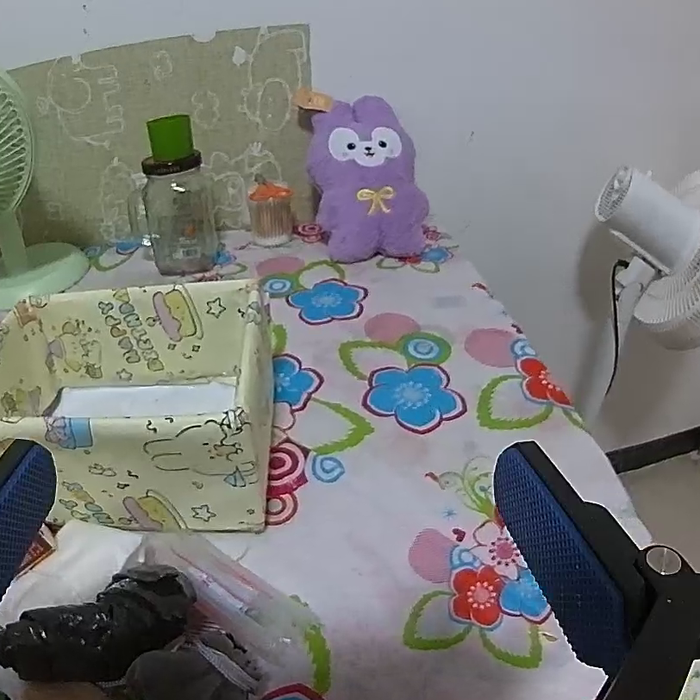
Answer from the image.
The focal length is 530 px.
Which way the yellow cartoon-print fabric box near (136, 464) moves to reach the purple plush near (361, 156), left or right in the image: right.
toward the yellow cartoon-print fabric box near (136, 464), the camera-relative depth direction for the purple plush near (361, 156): closer
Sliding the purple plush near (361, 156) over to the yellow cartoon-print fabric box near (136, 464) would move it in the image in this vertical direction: down.
